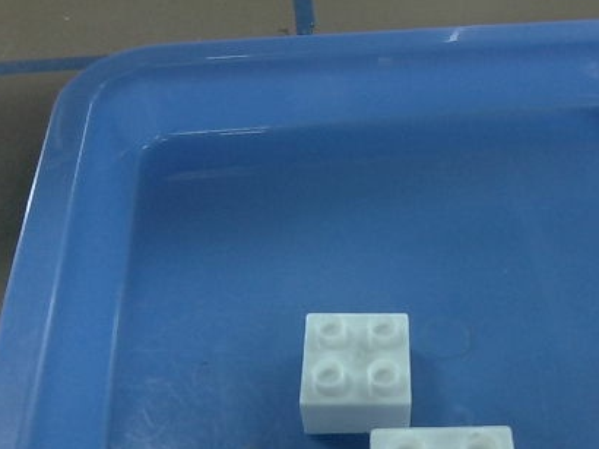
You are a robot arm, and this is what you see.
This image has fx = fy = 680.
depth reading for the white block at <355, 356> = 8 inches
